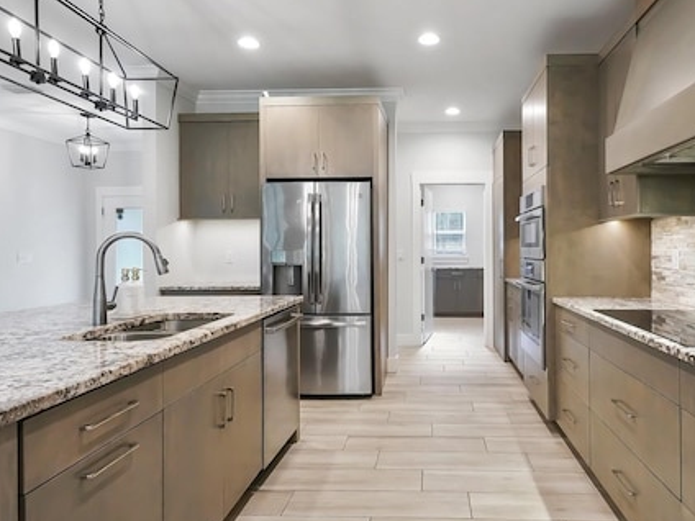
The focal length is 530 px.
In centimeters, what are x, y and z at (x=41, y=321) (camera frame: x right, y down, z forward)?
(-118, 24, 226)

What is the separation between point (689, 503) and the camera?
4.96ft

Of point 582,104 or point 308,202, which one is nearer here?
point 582,104

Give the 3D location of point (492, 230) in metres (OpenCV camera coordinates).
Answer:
(1.70, -0.36, 6.00)

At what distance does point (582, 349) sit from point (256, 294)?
9.47 ft

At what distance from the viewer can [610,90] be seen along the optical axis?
9.72 feet

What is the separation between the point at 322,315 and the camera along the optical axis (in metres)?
4.34

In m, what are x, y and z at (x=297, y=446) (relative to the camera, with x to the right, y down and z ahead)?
(-0.28, 1.12, 3.31)

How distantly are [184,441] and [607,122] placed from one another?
281 centimetres

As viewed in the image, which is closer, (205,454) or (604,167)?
(205,454)

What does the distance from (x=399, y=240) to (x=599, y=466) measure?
4014mm

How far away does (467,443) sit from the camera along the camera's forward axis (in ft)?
10.5

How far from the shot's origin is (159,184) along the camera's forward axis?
15.8 feet

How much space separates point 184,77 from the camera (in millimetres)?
4873

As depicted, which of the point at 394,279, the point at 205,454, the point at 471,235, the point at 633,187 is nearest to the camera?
the point at 205,454

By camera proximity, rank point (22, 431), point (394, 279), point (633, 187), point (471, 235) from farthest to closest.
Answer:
point (471, 235) → point (394, 279) → point (633, 187) → point (22, 431)

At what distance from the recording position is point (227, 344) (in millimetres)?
2229

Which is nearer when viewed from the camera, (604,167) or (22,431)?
(22,431)

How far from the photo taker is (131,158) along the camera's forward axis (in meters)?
7.63

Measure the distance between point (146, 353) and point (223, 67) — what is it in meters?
3.57

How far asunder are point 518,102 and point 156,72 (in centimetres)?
337

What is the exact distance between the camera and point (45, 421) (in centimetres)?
119

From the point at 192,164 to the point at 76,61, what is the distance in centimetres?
124
